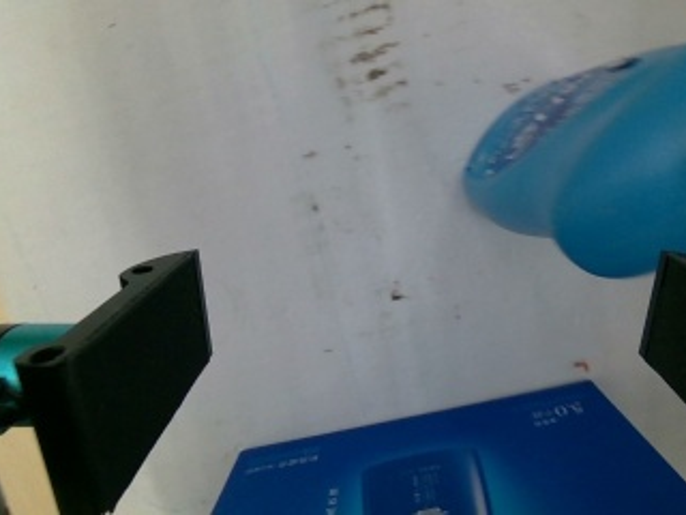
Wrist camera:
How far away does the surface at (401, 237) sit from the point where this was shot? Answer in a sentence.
From the lens, the surface at (401, 237) is about 0.293 m away.
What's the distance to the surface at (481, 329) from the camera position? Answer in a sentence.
The distance from the camera to the surface at (481, 329) is 0.303 m.
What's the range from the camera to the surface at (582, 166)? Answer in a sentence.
The distance from the camera to the surface at (582, 166) is 0.132 m.
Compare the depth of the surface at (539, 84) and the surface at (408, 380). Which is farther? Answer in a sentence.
Comparing the surface at (408, 380) and the surface at (539, 84), the more distant object is the surface at (408, 380).
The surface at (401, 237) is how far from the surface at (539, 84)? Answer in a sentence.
The direct distance between the surface at (539, 84) and the surface at (401, 237) works out to 0.123 m.
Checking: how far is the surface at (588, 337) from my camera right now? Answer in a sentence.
In this image, the depth of the surface at (588, 337) is roughly 0.301 m.
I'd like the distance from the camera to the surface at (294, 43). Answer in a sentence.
Along the camera's viewing axis, the surface at (294, 43) is 0.271 m out.
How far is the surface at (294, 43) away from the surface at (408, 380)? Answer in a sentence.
Measured in 3D, the distance from the surface at (294, 43) to the surface at (408, 380) is 0.223 m.
